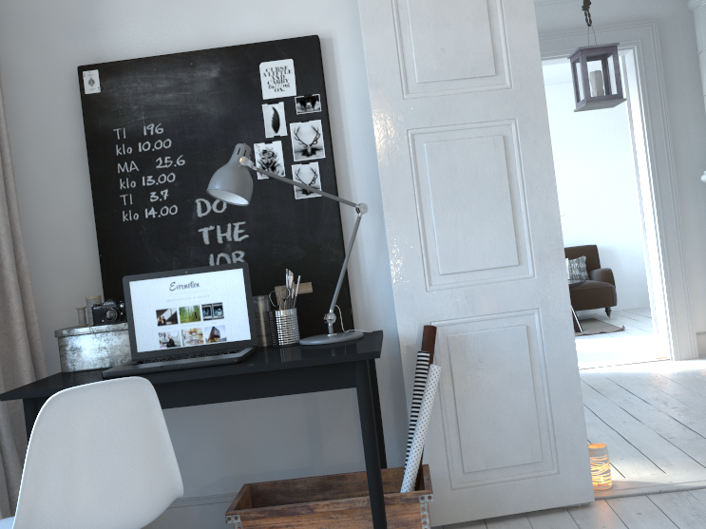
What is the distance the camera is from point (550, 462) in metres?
3.17

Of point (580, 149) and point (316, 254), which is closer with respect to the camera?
point (316, 254)

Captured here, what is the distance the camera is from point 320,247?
10.6ft

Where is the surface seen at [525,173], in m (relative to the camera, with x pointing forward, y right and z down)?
(3.16, 0.65, -0.34)

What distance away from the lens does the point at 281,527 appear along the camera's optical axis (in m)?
2.71

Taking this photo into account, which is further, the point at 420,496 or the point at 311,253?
the point at 311,253

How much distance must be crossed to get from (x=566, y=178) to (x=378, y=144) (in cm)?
751

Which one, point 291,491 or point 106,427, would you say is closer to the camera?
point 106,427

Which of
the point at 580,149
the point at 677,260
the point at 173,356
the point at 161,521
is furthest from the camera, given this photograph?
the point at 580,149

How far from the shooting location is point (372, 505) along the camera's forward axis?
257cm

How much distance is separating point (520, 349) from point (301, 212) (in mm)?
974

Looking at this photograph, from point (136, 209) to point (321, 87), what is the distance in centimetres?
86

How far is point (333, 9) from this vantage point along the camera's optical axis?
3272 millimetres

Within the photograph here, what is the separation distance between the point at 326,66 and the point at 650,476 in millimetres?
2109

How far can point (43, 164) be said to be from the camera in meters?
3.34

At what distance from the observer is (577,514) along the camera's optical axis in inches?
123

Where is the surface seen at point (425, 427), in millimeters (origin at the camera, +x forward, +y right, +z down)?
(2859, 244, 552)

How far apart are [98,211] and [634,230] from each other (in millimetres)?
8135

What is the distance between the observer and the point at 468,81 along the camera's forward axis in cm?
314

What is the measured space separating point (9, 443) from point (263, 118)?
1473mm

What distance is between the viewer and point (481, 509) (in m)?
3.14

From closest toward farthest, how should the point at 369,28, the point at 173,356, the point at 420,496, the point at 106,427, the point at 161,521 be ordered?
the point at 106,427 < the point at 420,496 < the point at 173,356 < the point at 369,28 < the point at 161,521

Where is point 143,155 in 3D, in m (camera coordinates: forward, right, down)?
(3.26, -0.81, -0.42)
